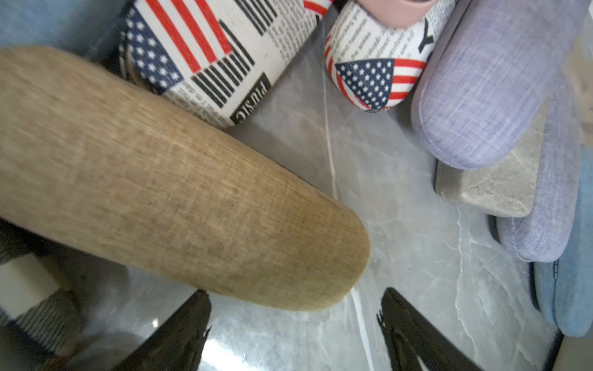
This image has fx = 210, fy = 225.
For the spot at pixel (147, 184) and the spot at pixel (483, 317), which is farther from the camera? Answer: The spot at pixel (483, 317) sits farther back.
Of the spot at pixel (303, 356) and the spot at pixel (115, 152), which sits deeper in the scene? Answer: The spot at pixel (303, 356), it's more distant.
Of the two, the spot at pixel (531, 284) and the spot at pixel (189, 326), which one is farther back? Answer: The farther one is the spot at pixel (531, 284).
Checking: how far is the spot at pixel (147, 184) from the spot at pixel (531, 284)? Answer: About 32.7cm.
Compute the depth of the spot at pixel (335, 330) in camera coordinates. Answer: That's 13.4cm.
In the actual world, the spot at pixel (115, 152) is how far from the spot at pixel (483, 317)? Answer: My estimate is 27.6cm.
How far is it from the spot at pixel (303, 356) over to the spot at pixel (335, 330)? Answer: roughly 2.4cm
